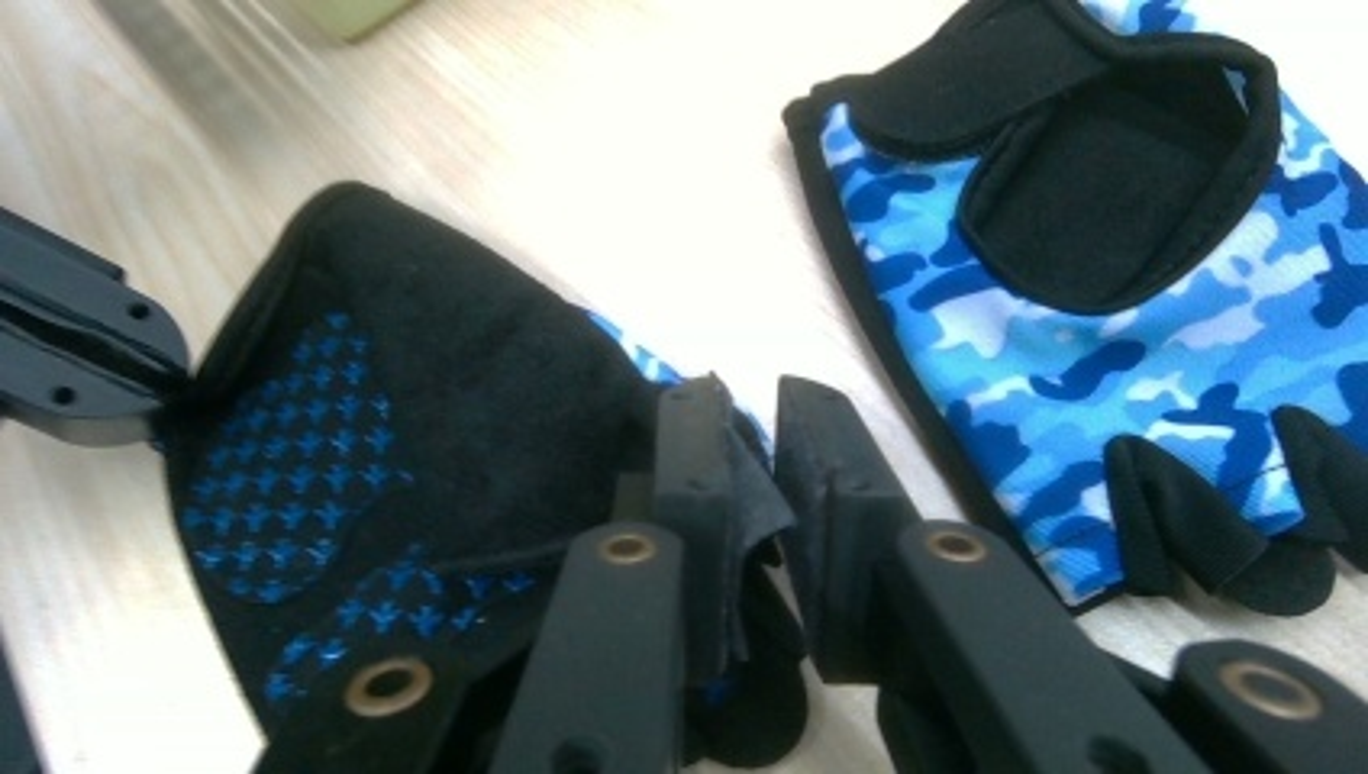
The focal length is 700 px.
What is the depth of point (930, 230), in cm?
12.5
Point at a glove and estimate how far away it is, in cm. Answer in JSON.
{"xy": [411, 427], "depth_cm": 10.0}
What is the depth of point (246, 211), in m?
0.168
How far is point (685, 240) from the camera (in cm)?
14.5
